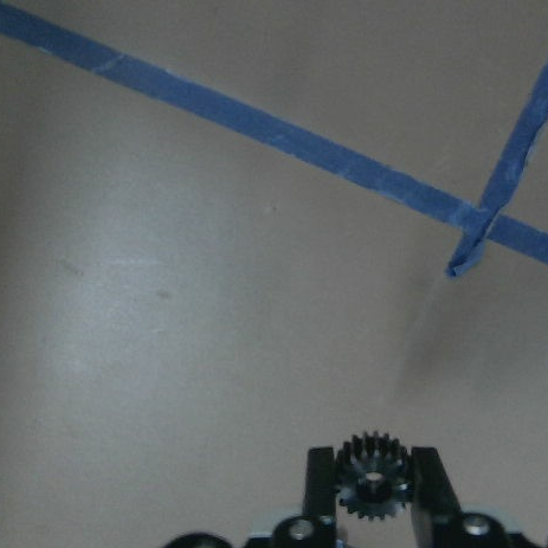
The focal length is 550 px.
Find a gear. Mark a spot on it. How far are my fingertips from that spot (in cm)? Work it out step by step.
Where the fingertips would meet: pixel (371, 482), depth ≈ 16.0 cm
Gear: pixel (372, 462), depth ≈ 14.3 cm
Forward = object depth - fingertip depth = 14.3 - 16.0 = -1.7 cm
Right of the fingertips ≈ -0.1 cm
Down from the fingertips ≈ -1.1 cm
Distance = √(forward² + right² + down²) = √((-1.7)² + (-0.1)² + (-1.1)²) = 2.0 cm
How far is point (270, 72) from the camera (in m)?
0.19
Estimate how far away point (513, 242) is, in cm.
19.7
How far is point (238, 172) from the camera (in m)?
0.19
